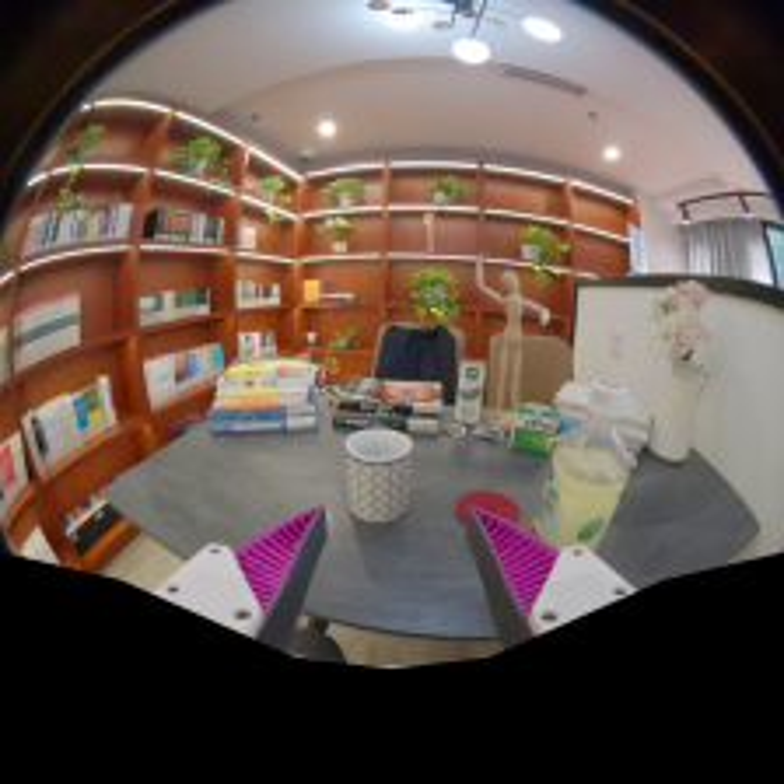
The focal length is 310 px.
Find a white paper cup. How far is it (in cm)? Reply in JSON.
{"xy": [376, 460], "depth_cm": 32.1}
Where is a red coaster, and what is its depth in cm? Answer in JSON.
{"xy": [495, 502], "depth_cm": 38.4}
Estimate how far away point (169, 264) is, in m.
1.357
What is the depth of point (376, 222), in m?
2.406
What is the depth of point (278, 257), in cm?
221.8
